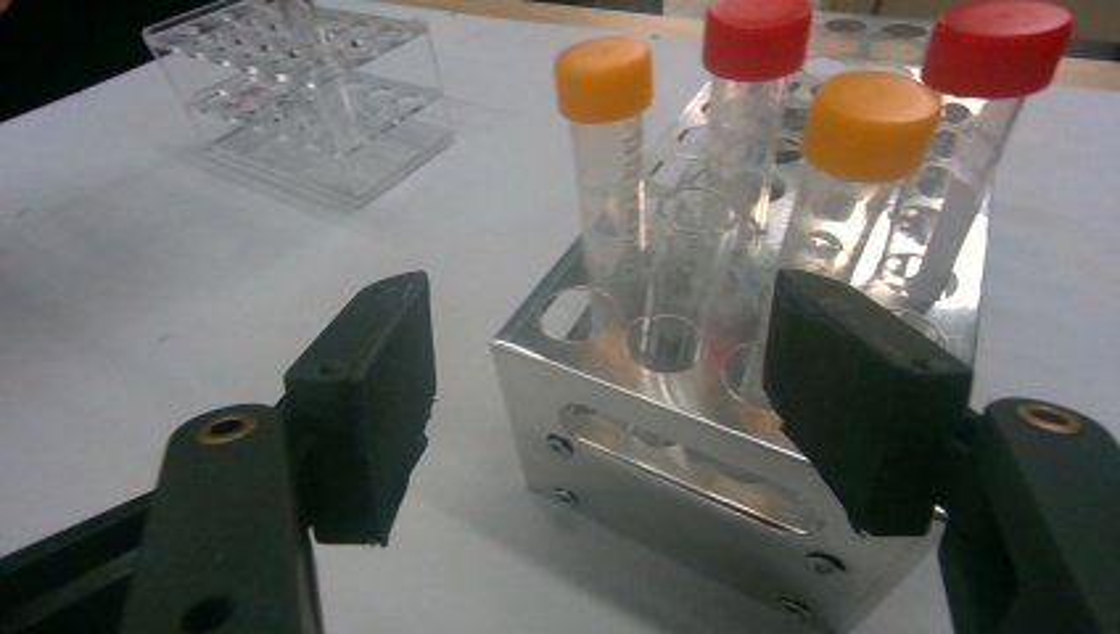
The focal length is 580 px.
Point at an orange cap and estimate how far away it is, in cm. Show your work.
Location: (603, 67)
Edges: (556, 80), (651, 80)
Span in the image = 651 − 556 = 95 px
Real span ≈ 2.0 cm
Distance = focal length × real span / span in the image = 580 × 2.0 / 95 = 12.2 cm
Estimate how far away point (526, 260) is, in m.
0.274
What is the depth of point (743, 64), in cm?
11.4
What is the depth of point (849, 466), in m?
0.080
